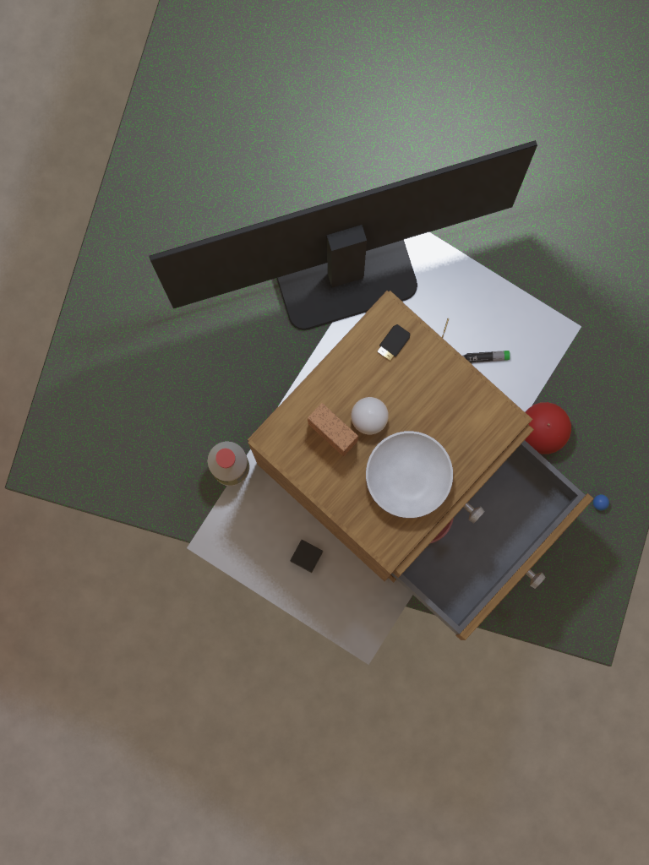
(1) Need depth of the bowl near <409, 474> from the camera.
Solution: ~2.53 metres
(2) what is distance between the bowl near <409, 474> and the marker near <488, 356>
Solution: ~0.40 metres
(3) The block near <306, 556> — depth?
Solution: ~2.79 metres
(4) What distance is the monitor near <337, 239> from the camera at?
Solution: ~2.61 metres
